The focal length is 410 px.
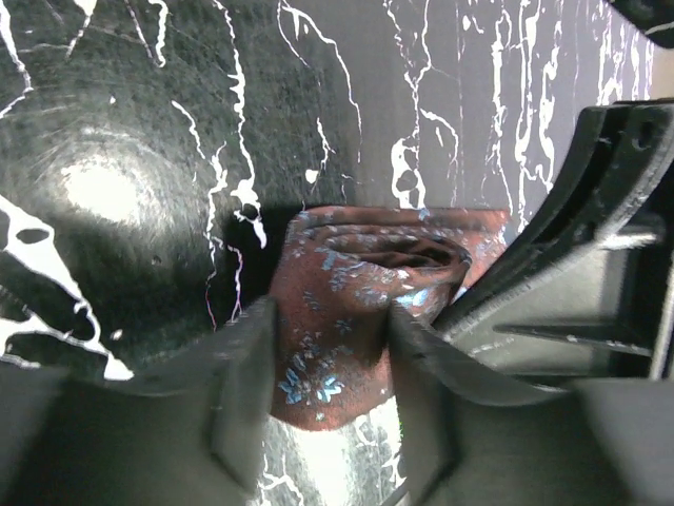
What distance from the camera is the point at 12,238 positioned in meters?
0.107

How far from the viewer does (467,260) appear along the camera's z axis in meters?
0.161

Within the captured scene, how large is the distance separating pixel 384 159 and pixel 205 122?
9.0 centimetres

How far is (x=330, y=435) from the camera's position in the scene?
0.665ft

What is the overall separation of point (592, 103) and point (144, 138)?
390mm

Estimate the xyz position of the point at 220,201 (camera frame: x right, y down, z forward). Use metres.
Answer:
(-0.042, -0.019, 0.145)

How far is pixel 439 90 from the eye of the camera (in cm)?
21.8

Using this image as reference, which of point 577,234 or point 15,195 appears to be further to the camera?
point 577,234

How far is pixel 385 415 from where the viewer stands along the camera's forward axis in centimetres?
23.0

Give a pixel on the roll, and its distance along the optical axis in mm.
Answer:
(369, 264), 132 mm

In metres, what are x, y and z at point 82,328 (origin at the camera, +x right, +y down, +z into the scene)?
(-0.077, 0.021, 0.122)

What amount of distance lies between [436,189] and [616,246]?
0.369 feet

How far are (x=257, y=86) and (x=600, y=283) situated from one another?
0.138m

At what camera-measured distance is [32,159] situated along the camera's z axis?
10.8 cm

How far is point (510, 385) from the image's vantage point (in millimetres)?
76

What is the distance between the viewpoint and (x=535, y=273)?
141mm

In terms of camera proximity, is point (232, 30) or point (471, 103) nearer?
point (232, 30)

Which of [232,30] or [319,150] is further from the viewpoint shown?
[319,150]
